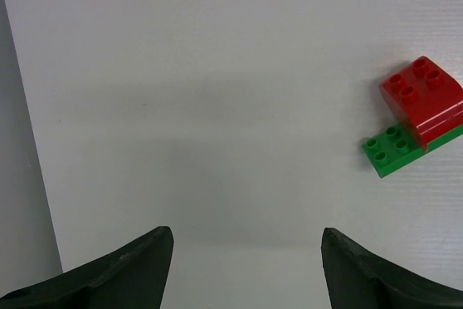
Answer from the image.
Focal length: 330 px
Prompt: Hey, is the red lego seen at (x=422, y=95) more than 30 cm away from the gripper's fingertips if you measure in a straight line? Yes or no?
Response: No.

Prompt: As seen in the frame, on which horizontal side of the fingertips is the green lego seen at (x=392, y=149)?
Response: Right.

Prompt: Considering only the image's vertical axis, to reach the red lego seen at (x=422, y=95), which way does the green lego seen at (x=392, y=149) need to move?
Response: Up.

